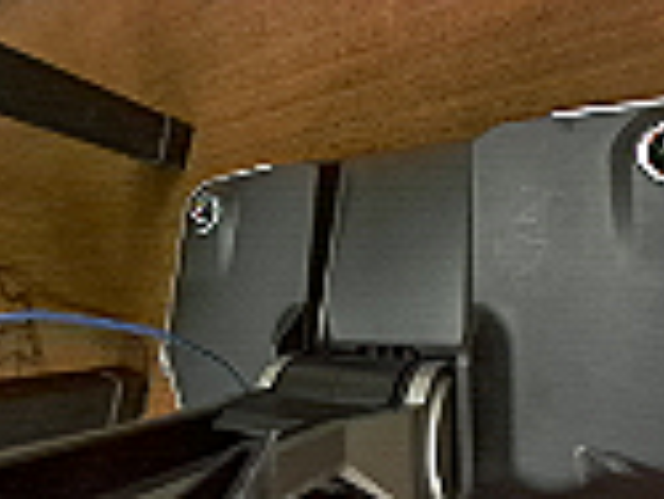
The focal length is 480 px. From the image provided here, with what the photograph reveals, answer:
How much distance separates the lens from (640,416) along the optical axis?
0.372 metres

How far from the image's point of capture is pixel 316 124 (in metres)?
0.769

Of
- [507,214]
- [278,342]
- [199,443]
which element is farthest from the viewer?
[278,342]

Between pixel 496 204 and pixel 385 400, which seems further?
pixel 496 204

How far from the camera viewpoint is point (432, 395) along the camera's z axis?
37.2cm

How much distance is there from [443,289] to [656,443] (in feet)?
0.731

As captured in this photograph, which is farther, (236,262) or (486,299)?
(236,262)

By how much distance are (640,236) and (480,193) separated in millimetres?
144

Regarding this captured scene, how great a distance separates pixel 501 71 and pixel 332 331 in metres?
0.429

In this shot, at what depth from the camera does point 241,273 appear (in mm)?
624

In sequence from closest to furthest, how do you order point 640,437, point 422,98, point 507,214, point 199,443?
point 199,443 < point 640,437 < point 507,214 < point 422,98

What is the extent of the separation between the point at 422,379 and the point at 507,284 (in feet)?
0.421

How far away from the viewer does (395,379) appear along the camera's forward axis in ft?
1.274

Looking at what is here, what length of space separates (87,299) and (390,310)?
2.601 feet

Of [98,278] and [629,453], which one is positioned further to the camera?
[98,278]

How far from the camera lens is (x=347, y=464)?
307mm

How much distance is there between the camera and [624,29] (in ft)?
1.795

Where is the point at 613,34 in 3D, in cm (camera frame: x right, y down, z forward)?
(33.4, -25.6, 55.2)

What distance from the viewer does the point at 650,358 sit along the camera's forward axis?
376mm

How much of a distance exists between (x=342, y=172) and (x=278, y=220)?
103mm

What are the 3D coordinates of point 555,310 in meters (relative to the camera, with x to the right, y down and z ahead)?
(0.197, 0.054, 0.414)

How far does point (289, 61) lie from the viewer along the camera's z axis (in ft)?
2.777

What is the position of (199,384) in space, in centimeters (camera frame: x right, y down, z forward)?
(-16.8, 17.3, 62.6)
